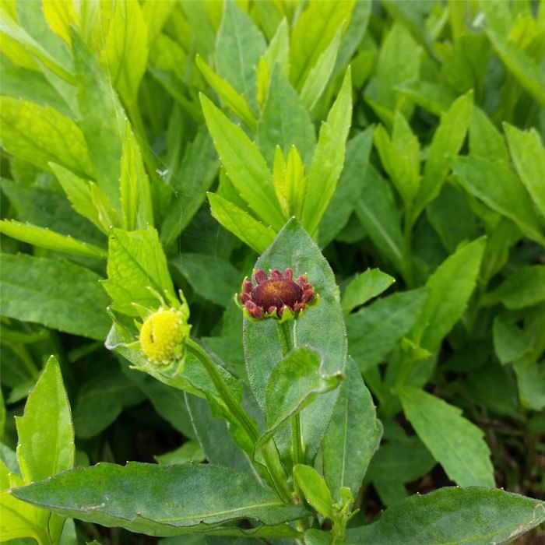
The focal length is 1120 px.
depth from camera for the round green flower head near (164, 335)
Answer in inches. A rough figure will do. About 10 inches.
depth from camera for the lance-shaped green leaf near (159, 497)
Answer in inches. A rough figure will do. About 12 inches.
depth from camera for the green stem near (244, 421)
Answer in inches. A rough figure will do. About 12 inches.
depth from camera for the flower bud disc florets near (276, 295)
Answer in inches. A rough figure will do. About 11 inches.
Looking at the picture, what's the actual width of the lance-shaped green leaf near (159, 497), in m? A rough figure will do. About 0.02 meters.
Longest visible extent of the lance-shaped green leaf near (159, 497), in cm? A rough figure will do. About 8 centimeters.
